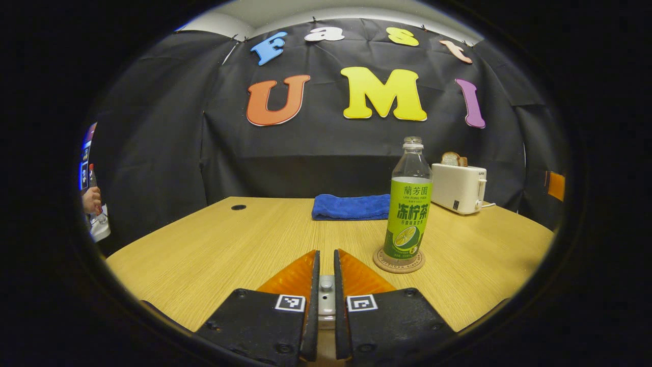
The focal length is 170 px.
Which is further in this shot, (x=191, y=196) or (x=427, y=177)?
(x=191, y=196)

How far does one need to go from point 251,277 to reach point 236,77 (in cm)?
98.5

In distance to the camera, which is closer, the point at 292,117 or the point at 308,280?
the point at 308,280

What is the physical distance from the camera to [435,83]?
1.454 ft

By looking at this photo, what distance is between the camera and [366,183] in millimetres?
578

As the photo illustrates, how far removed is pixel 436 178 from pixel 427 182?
0.38 m

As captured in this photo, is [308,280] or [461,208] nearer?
[308,280]

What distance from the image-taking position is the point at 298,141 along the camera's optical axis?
591mm

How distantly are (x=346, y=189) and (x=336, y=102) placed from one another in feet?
1.28

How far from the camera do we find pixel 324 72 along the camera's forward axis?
0.55m

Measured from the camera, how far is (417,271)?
177 mm

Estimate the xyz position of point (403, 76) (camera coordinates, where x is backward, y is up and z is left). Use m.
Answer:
(-0.472, 0.521, -0.330)

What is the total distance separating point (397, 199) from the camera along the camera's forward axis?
0.19 metres

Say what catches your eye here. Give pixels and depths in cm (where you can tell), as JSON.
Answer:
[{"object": "coaster", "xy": [398, 268], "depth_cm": 18.8}, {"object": "water bottle", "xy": [409, 201]}]

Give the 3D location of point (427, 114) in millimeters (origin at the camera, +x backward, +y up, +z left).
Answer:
(-486, 317, -402)

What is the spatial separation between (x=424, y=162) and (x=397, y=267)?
171 millimetres

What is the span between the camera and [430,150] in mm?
511

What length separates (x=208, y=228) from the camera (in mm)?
307
